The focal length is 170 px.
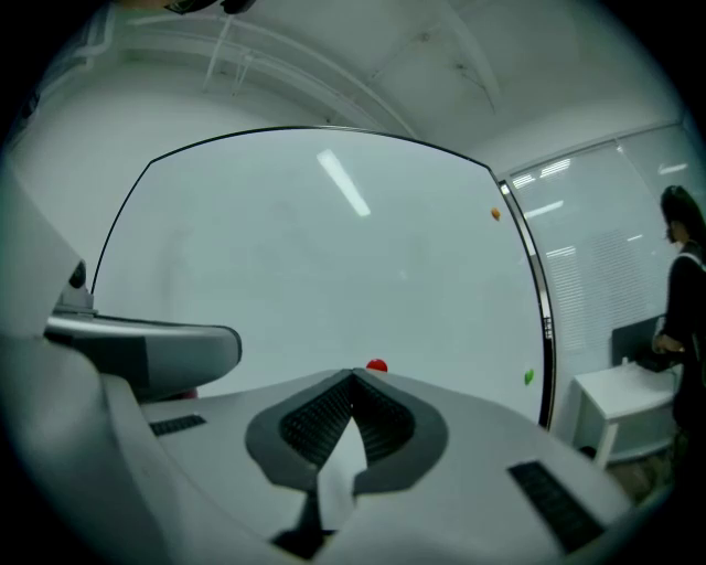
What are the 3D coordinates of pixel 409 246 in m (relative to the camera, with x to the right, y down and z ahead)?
(0.094, -0.064, 0.270)

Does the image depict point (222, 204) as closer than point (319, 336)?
No

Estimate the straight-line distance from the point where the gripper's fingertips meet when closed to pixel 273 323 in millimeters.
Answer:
146

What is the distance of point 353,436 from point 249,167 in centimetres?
51.8

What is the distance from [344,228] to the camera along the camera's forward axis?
263 mm

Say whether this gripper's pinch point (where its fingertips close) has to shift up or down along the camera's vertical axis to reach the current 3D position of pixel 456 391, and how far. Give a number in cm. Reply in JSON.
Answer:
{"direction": "down", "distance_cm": 11.8}

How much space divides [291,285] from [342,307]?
0.079 metres

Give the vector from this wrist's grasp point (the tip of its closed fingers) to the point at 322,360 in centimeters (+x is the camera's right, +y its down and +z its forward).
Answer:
(-3.5, 4.7, 10.0)

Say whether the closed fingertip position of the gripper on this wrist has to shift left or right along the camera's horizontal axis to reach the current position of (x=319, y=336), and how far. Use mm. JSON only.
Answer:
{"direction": "left", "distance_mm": 40}

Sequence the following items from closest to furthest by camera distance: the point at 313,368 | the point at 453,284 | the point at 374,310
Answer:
the point at 313,368
the point at 374,310
the point at 453,284

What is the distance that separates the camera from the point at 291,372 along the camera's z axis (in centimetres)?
19.6

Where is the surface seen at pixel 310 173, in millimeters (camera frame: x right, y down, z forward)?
(-87, -219, 289)

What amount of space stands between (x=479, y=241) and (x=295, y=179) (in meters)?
0.398

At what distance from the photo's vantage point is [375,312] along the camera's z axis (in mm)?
232

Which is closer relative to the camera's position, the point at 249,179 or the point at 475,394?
the point at 475,394

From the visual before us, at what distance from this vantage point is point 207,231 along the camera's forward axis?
229mm

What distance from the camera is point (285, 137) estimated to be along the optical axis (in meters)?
0.318

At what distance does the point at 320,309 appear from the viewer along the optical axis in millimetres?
224

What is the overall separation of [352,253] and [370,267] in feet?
0.115

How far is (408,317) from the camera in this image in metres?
0.237

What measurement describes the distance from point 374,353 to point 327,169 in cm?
34.9

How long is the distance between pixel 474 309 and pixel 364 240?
0.229 meters

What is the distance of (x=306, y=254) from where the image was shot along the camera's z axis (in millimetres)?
242

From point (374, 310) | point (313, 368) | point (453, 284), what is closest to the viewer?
point (313, 368)

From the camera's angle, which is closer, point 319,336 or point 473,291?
point 319,336

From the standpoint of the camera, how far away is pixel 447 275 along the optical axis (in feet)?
0.872

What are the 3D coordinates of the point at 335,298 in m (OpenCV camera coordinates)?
(-0.026, 0.020, 0.231)
